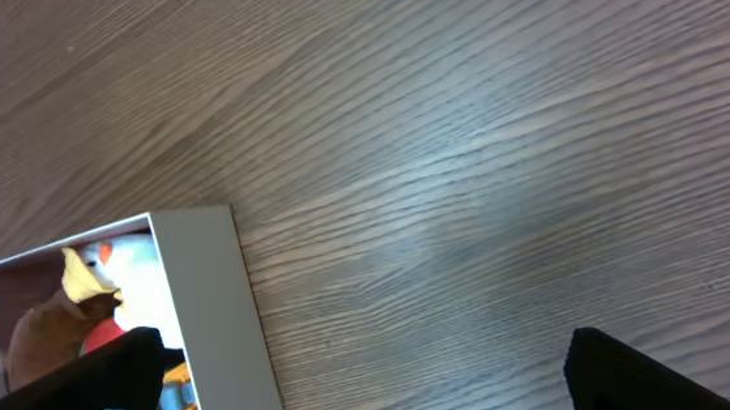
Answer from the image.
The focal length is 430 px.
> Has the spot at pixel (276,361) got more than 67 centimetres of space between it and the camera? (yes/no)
no
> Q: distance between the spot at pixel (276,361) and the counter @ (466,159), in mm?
226 millimetres
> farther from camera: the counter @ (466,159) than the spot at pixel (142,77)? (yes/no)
no
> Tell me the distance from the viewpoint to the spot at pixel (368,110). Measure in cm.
32.3 centimetres
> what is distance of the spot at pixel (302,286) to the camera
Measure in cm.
34.6 centimetres
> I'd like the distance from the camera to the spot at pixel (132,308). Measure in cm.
30.5 centimetres
